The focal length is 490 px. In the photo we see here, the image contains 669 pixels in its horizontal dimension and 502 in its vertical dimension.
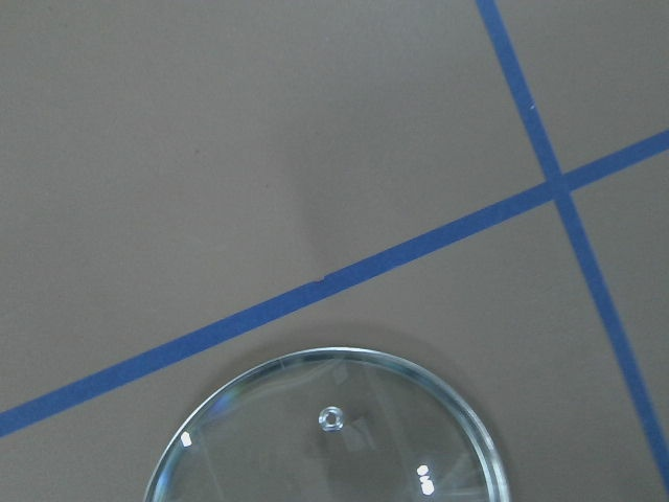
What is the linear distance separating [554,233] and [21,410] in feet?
0.903

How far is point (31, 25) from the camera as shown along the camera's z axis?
0.226 metres

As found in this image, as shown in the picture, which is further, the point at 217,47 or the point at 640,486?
the point at 640,486

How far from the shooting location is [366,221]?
244mm

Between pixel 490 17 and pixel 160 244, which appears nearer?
pixel 160 244

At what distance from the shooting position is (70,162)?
0.227m

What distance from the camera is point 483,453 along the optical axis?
24.5 cm

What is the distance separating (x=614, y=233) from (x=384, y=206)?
0.419ft

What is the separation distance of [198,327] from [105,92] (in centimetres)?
12.0

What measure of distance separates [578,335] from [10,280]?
11.12 inches

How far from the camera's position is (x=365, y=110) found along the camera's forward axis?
0.246 metres

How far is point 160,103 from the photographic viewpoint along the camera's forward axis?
0.763 ft

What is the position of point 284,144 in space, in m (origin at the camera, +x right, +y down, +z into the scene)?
(-0.025, -0.053, 0.240)

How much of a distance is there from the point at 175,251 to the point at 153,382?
6.3 centimetres

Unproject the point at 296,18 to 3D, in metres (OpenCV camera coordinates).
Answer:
(-0.019, -0.117, 0.242)

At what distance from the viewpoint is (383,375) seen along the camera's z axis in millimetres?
241

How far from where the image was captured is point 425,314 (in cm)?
24.7

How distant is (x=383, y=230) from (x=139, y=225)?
0.118m

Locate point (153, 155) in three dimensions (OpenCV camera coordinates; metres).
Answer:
(-0.087, -0.047, 0.232)

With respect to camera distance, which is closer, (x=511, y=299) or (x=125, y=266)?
(x=125, y=266)

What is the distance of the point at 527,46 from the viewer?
258mm
